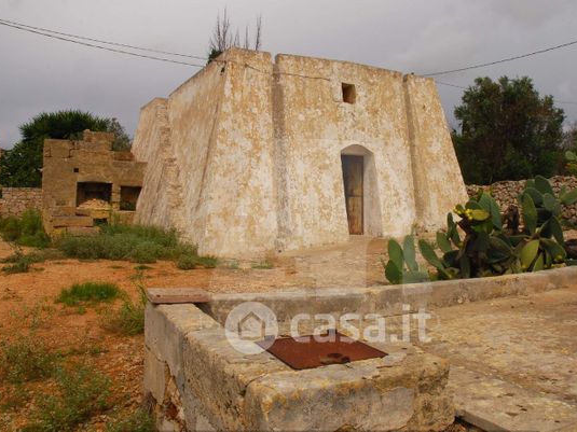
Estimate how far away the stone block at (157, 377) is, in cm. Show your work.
Opposite edges: (144, 347), (161, 401)
Actual size ≈ 33.7 cm
Size in pixels = sqrt((161 - 144)^2 + (401 - 347)^2) = 57 px
Focal length ≈ 470 px
Distance = focal length * actual size / size in pixels = 470 * 33.7 / 57 = 277.9 cm
